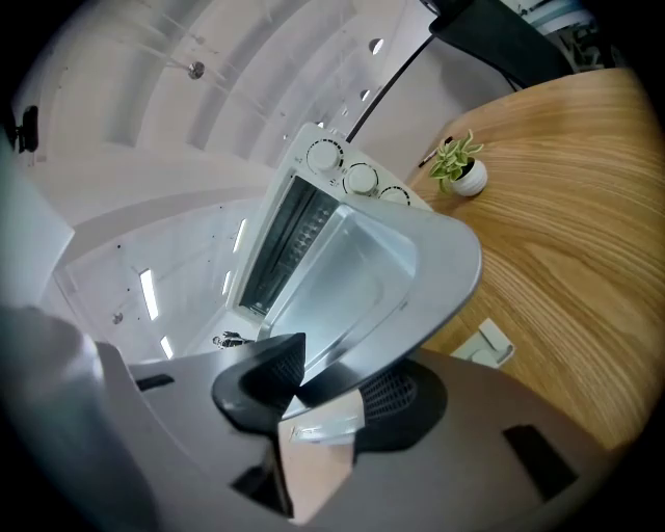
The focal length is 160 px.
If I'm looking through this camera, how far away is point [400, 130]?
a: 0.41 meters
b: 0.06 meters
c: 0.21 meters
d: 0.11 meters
a
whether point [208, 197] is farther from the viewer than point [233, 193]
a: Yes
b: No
b
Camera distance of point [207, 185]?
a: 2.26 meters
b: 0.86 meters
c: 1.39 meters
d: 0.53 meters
c
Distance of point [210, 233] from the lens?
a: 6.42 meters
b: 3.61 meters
b
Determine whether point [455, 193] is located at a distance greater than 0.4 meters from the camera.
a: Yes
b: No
b
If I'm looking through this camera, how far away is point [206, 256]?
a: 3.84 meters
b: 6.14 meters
a
